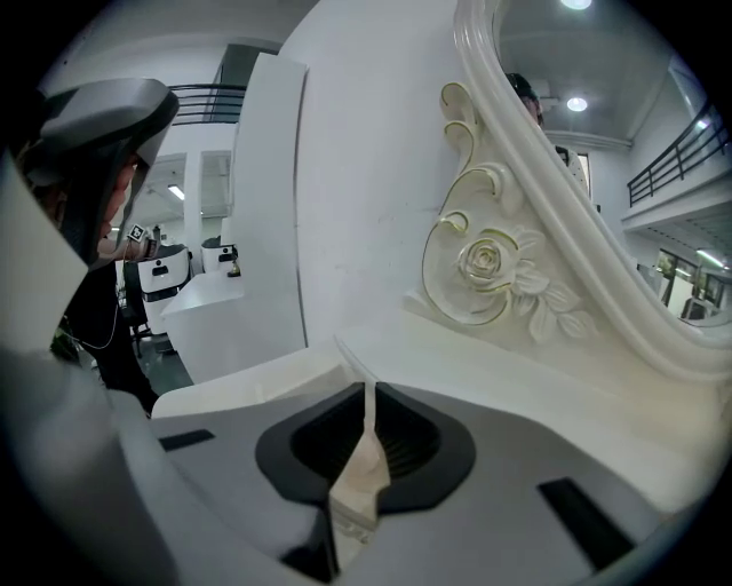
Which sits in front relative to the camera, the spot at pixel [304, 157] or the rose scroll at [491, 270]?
rose scroll at [491, 270]
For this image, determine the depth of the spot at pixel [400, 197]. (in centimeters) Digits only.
28.4
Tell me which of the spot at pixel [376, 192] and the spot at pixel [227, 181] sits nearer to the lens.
spot at pixel [376, 192]
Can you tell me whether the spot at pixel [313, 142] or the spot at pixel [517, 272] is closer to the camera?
spot at pixel [517, 272]
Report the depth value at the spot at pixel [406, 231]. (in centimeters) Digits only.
29.3
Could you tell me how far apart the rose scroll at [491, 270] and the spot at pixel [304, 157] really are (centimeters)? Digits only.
73.9
